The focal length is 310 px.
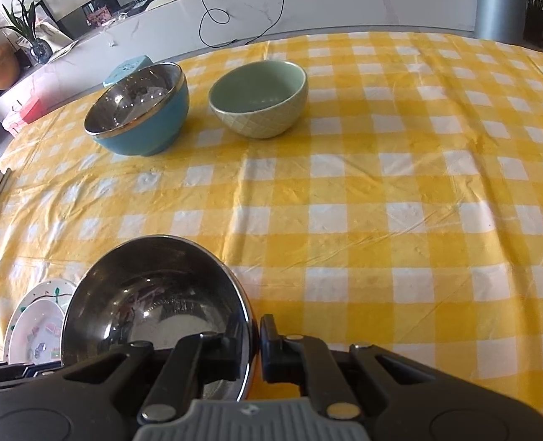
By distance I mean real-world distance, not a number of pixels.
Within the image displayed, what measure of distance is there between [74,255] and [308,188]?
254 millimetres

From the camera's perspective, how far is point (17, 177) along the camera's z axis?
437mm

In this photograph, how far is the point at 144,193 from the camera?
12.38 inches

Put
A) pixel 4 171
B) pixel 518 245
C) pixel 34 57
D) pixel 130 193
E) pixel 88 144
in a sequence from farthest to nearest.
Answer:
pixel 34 57, pixel 4 171, pixel 88 144, pixel 130 193, pixel 518 245

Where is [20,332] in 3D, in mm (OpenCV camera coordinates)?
(-251, 107, 225)

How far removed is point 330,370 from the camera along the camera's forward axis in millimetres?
72

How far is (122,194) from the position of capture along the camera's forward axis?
322 millimetres

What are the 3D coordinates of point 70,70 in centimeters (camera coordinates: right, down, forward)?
(-115.3, -92.1, 141.9)

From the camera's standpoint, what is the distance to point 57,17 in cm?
131.8

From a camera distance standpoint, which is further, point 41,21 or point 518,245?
point 41,21

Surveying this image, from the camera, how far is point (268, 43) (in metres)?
0.443

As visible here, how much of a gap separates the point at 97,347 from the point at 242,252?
0.133m

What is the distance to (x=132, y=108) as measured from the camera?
0.340 m

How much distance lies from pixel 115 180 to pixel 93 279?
0.213 metres

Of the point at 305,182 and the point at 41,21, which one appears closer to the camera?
the point at 305,182

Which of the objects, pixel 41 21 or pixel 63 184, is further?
pixel 41 21

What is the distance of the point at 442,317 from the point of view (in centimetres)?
18.8

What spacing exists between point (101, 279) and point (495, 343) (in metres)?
0.265

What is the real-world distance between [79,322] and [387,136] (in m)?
0.298

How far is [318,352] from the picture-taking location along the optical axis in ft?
0.278

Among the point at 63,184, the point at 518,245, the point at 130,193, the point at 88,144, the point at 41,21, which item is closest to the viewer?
the point at 518,245

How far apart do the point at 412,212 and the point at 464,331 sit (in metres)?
0.102

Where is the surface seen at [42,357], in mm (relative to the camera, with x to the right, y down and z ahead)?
(-210, 122, 212)
